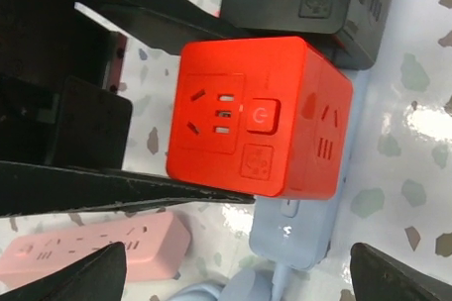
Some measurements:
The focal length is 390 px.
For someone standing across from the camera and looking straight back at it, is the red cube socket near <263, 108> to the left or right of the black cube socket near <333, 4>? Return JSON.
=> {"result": "right"}
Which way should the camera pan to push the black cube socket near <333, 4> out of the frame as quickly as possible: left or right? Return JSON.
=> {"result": "left"}
